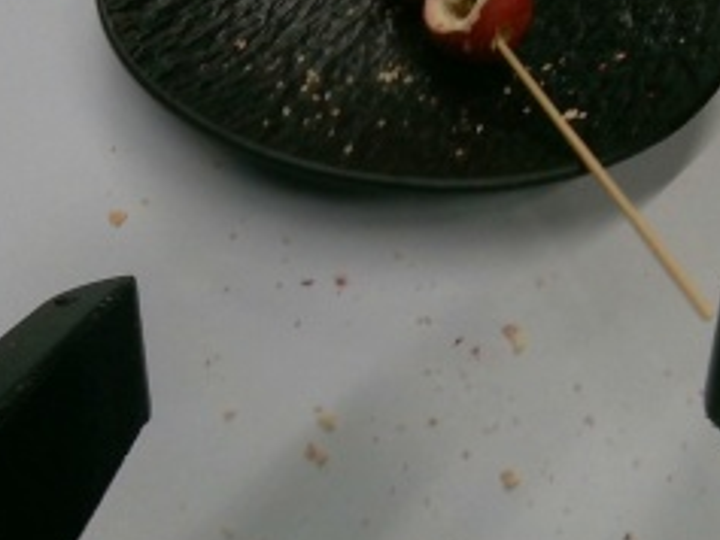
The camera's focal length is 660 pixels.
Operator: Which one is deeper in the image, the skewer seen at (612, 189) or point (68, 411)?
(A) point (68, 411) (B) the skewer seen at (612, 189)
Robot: (B) the skewer seen at (612, 189)
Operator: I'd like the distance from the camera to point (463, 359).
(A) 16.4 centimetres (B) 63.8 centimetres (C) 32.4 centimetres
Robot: (A) 16.4 centimetres
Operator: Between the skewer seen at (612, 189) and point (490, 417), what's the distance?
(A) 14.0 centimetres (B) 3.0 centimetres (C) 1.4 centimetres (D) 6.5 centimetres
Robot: (D) 6.5 centimetres
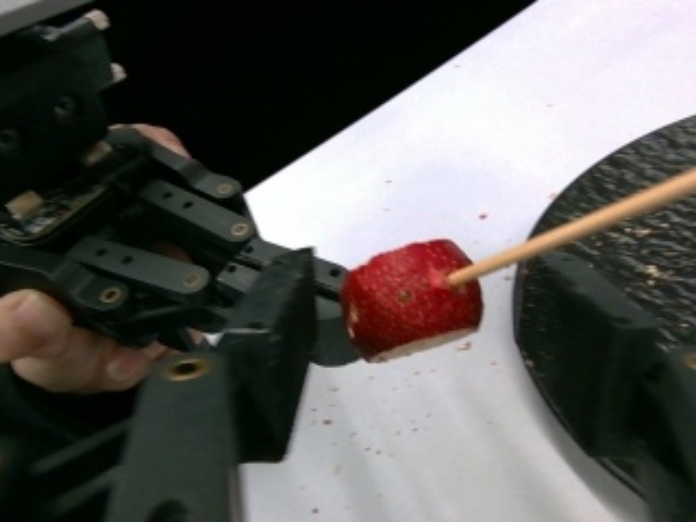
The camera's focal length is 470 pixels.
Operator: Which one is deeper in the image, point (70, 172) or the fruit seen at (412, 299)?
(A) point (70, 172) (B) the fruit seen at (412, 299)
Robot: (A) point (70, 172)
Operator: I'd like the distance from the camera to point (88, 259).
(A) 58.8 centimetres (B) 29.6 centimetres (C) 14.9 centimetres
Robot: (C) 14.9 centimetres
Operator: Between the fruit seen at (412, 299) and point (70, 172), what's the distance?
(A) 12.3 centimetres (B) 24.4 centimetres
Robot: (A) 12.3 centimetres
